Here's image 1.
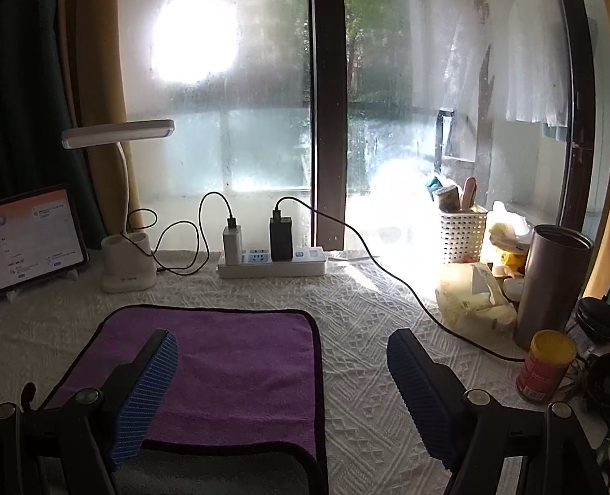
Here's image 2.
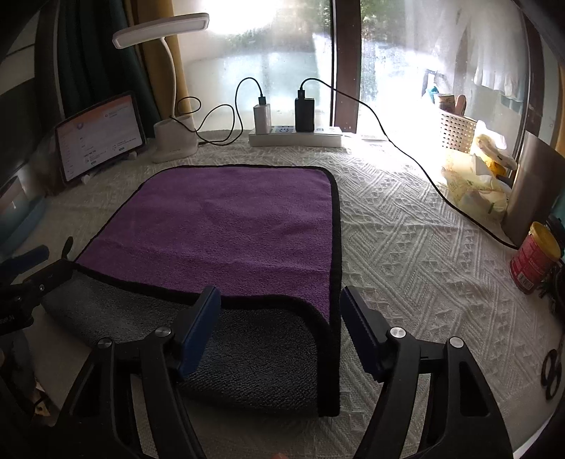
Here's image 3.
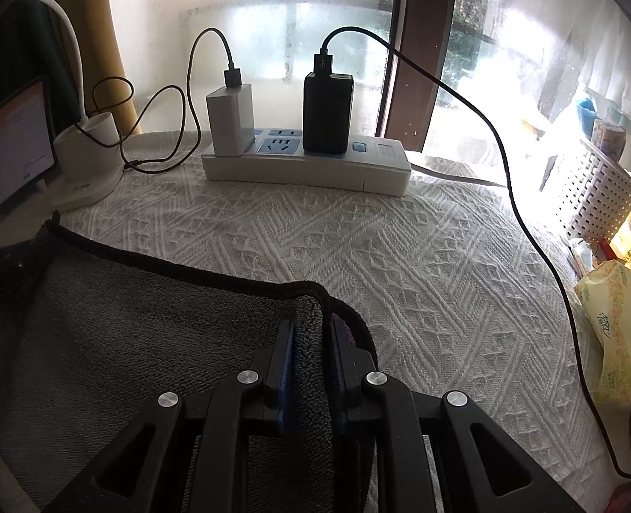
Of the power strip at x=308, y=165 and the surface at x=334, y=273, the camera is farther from the power strip at x=308, y=165.
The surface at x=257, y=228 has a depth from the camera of 183 millimetres.
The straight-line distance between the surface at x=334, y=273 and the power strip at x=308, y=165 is 99 millimetres.
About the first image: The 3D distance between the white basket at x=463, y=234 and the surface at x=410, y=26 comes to 485 millimetres.
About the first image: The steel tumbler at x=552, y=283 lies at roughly 284 millimetres from the camera.
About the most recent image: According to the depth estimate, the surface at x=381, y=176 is 209 millimetres from the camera.
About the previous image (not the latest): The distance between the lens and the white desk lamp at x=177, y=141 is 401 millimetres.
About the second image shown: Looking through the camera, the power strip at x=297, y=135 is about 390 millimetres away.
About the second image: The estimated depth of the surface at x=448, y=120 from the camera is 287 millimetres.
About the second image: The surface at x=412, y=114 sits 490 millimetres from the camera.
